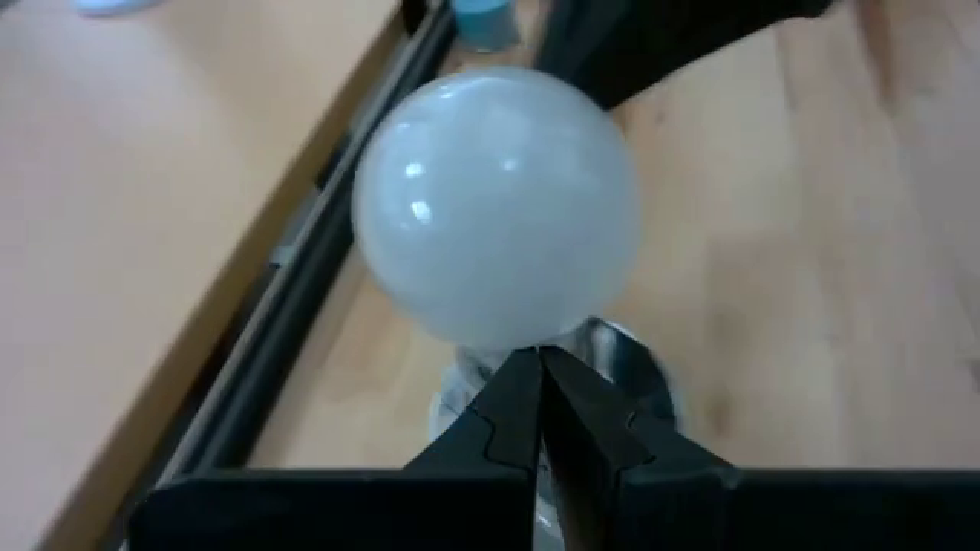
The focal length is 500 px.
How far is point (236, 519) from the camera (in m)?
0.034
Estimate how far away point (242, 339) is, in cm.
25.5
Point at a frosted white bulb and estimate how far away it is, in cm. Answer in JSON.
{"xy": [498, 198], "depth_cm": 9.0}
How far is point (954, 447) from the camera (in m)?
0.172
